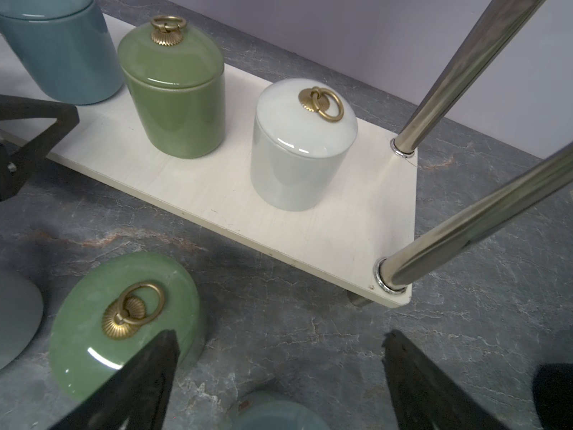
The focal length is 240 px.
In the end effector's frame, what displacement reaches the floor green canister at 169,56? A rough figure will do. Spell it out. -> Left eight centimetres, up ten centimetres, forward thirteen centimetres
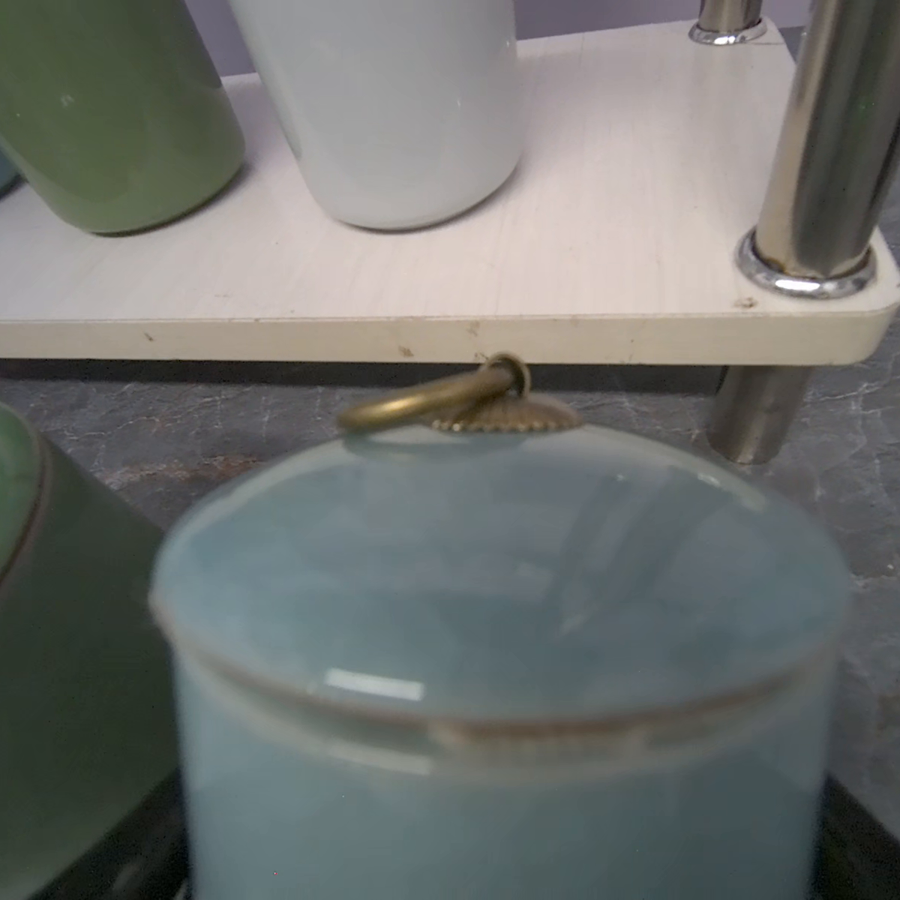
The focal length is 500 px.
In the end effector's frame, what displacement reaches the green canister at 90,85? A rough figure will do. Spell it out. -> Left twelve centimetres, up eleven centimetres, forward twelve centimetres
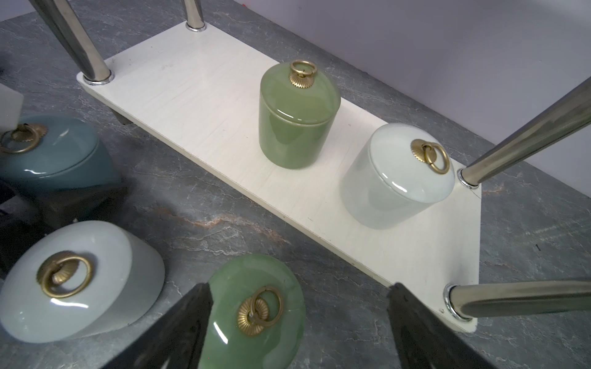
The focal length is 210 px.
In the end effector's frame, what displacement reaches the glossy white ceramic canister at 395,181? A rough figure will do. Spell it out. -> Right seven centimetres, up two centimetres, forward eight centimetres
